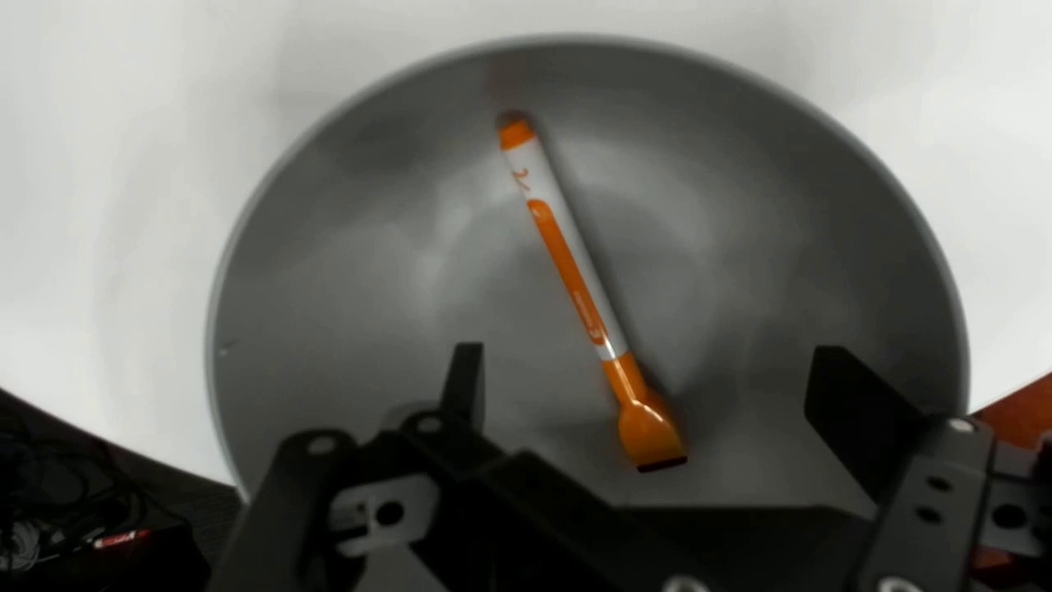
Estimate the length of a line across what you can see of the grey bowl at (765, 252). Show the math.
Actual size ≈ 15.4 cm
Edges: (225, 260), (951, 281)
Size in pixels = √((951 − 225)² + (281 − 260)²) = 726 px
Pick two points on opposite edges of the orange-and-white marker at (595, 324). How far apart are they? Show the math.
Actual size ≈ 11.1 cm
Edges: (502, 126), (663, 467)
Size in pixels = √((663 − 502)² + (467 − 126)²) = 377 px
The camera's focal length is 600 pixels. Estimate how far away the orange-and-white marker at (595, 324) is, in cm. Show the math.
Distance = focal length × actual size ÷ size in pixels = 600 × 11.1 ÷ 377 = 17.7 cm
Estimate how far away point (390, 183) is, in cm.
15.5
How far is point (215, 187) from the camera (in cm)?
18.8
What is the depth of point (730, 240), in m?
0.17
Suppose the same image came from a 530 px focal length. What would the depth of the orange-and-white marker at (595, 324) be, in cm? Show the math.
Distance = focal length × actual size ÷ size in pixels = 530 × 11.1 ÷ 377 = 15.6 cm
